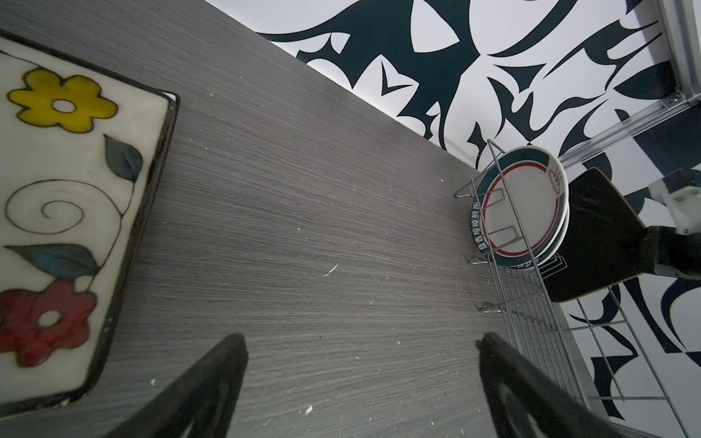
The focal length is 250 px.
**Would you say the spot at pixel column 431, row 52 lies more than 900 millimeters from where the camera is?
[A] Yes
[B] No**
[B]

**How far does the camera sit from the spot at pixel column 272, row 237?
[A] 495 millimeters
[B] 251 millimeters**
[B]

**I need the depth offset of the spot at pixel column 609, row 188 relative to the spot at pixel column 122, row 287, please.
[A] 645 millimeters
[B] 450 millimeters
[C] 314 millimeters**
[C]

**Of the spot at pixel column 488, row 122 and the spot at pixel column 146, row 255, which is a longer way from the camera?
[A] the spot at pixel column 488, row 122
[B] the spot at pixel column 146, row 255**
[A]

**Looking at this photo, what's the depth of the spot at pixel column 621, row 365?
[A] 569 millimeters
[B] 337 millimeters
[C] 199 millimeters**
[A]

**Estimate the real-world distance between the spot at pixel column 609, row 188 and the spot at pixel column 488, row 122.
[A] 140 millimeters
[B] 72 millimeters
[C] 530 millimeters
[D] 272 millimeters**
[D]

**Distance from the spot at pixel column 431, row 52 to the spot at pixel column 621, row 365?
[A] 1401 millimeters
[B] 787 millimeters
[C] 442 millimeters
[D] 248 millimeters**
[B]

